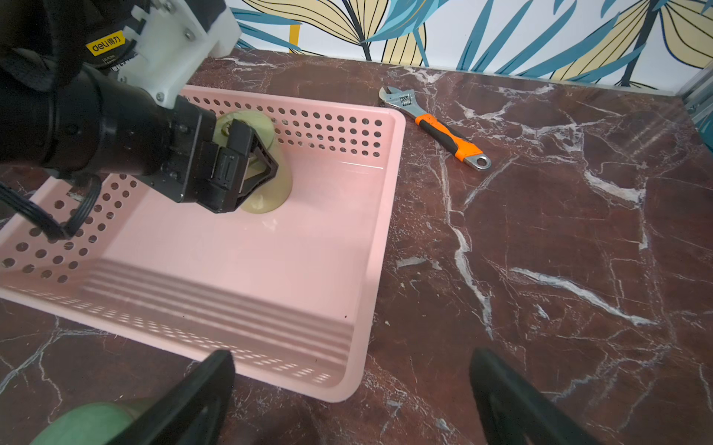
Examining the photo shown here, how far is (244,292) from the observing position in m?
0.272

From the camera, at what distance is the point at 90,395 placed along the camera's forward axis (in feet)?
0.773

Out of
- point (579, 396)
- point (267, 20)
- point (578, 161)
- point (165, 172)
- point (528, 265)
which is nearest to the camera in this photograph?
point (165, 172)

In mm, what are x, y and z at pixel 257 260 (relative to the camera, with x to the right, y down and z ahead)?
(-106, 44, 288)

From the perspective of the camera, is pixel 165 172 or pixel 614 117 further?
pixel 614 117

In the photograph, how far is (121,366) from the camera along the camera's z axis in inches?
9.68

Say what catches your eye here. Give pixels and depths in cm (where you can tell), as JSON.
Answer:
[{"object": "pale green tea canister", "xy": [256, 122]}, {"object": "orange-handled wrench", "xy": [443, 131], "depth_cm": 35.0}]

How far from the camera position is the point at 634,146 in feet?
1.117

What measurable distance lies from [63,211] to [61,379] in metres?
0.154

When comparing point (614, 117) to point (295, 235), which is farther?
point (614, 117)

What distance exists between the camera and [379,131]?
294mm

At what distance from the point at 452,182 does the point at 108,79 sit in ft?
1.093

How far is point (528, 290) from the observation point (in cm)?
26.0

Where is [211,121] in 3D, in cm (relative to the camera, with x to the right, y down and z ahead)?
(-9.9, -6.5, 17.9)

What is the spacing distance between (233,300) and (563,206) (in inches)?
15.60

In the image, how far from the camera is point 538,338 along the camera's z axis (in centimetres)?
23.9

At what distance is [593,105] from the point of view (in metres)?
0.380

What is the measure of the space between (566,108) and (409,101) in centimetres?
23.7
